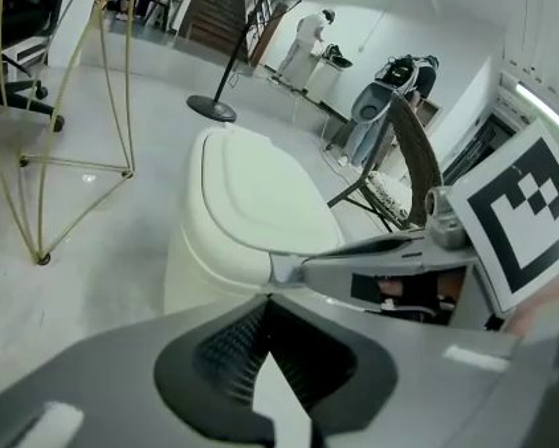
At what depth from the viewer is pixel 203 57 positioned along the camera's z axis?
1374 mm

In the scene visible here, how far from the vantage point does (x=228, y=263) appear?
0.163m

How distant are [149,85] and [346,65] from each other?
2795 mm

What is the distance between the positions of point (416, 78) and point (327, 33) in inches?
115.85

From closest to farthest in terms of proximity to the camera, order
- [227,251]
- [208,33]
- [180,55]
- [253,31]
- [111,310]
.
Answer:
1. [227,251]
2. [111,310]
3. [180,55]
4. [208,33]
5. [253,31]

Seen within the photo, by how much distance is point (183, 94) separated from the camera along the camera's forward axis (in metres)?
1.275

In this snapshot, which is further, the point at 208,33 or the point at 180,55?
the point at 208,33

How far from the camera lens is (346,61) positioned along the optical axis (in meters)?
2.367

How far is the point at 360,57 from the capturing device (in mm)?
2504

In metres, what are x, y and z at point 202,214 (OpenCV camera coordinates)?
(-0.069, -0.008, 0.172)

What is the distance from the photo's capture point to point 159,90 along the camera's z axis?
1125 millimetres

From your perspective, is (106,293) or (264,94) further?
(264,94)

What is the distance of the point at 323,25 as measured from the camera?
7.562 feet

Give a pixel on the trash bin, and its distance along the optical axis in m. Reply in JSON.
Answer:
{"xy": [204, 259], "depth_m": 0.163}

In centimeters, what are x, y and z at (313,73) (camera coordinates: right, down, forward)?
(65.0, -277.0, 305.8)

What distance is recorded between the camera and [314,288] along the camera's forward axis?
16.4cm

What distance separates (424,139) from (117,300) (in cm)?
80.7

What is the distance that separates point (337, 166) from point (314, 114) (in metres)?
0.906
